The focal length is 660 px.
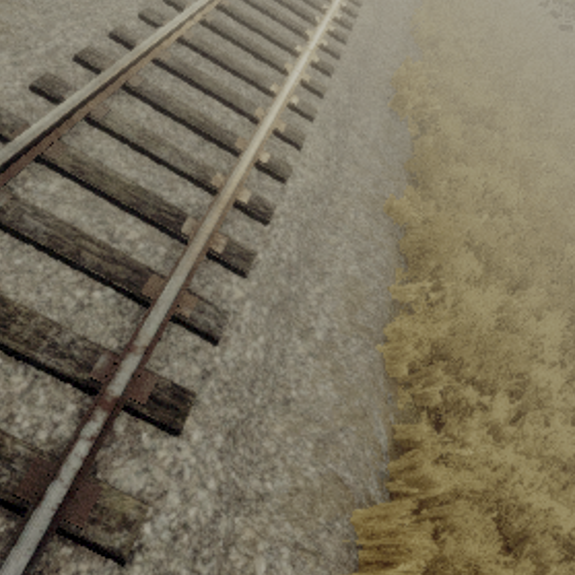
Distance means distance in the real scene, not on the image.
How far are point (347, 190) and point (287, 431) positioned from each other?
4.35 m

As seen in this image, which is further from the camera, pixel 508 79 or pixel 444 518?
pixel 508 79

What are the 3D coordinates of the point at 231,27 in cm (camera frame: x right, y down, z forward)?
(-84, -348, 1004)

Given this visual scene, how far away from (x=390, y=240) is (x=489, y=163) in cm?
554

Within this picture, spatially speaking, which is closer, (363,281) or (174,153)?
(174,153)

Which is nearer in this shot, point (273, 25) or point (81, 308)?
point (81, 308)

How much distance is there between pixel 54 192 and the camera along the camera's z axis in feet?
17.3

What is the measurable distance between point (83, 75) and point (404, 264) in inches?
164

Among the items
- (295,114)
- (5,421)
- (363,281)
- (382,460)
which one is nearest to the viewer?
(5,421)

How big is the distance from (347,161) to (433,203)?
1.54 m

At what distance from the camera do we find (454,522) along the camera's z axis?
204 inches

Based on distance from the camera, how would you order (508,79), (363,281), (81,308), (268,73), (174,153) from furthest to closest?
(508,79), (268,73), (363,281), (174,153), (81,308)

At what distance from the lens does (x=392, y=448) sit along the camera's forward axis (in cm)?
570

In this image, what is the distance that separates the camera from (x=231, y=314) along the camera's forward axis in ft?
17.2

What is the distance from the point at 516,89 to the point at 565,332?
10118mm

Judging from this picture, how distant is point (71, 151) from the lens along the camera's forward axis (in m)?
5.73

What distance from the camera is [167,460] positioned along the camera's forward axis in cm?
384

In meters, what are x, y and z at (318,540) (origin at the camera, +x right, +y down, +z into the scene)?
(0.20, 1.67, 4.13)

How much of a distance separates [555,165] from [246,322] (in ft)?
37.3

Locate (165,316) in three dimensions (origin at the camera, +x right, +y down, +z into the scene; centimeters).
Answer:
(-85, 22, 451)

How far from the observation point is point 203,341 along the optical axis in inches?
190

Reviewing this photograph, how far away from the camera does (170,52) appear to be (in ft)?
27.3

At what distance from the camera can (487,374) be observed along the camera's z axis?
7038 mm
